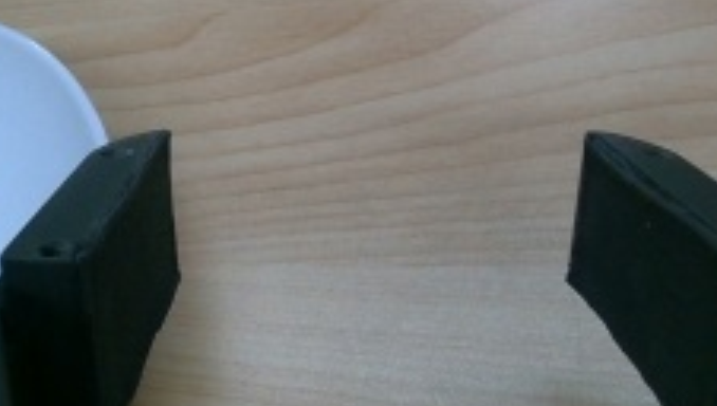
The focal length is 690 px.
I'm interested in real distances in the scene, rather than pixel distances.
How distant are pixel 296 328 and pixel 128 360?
0.073 meters

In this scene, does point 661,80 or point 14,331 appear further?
point 661,80

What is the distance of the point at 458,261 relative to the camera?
0.154m

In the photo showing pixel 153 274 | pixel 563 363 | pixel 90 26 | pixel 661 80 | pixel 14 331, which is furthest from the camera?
pixel 90 26

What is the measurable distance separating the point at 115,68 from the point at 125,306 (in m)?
0.144

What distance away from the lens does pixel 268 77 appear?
19.2 centimetres

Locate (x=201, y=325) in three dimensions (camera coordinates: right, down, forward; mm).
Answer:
(-36, 27, 157)

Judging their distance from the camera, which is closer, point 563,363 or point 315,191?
point 563,363

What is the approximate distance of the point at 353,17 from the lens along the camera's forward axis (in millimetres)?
198

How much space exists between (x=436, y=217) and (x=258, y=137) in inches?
2.10

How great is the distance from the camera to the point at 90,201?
0.079 metres

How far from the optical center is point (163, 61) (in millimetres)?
203

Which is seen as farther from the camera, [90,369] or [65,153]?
[65,153]

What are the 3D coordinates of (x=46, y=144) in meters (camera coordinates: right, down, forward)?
(-0.081, -0.015, 0.174)

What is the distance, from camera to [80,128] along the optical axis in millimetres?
165

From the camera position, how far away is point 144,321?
0.287 feet

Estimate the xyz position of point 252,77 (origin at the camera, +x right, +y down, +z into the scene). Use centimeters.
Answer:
(-3.0, -3.6, 19.3)

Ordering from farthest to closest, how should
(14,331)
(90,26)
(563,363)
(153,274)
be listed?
(90,26) → (563,363) → (153,274) → (14,331)

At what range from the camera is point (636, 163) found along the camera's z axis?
91mm

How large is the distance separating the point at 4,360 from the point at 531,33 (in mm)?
155

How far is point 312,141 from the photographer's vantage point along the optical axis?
0.178 metres

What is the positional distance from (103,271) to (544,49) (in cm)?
13.9
